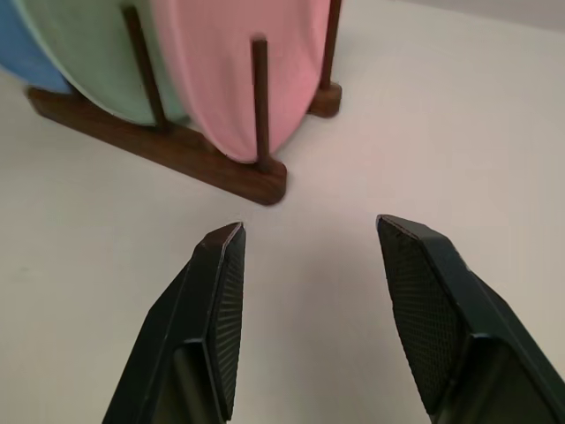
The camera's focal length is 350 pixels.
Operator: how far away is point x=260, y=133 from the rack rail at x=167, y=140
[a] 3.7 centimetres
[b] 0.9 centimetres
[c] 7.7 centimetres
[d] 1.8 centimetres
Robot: [c]
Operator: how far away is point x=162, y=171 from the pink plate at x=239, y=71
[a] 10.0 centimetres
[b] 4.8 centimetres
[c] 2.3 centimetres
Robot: [a]
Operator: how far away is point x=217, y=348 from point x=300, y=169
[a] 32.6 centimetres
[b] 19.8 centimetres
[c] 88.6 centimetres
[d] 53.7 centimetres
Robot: [b]
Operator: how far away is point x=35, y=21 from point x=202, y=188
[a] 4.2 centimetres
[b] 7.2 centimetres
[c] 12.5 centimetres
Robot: [c]
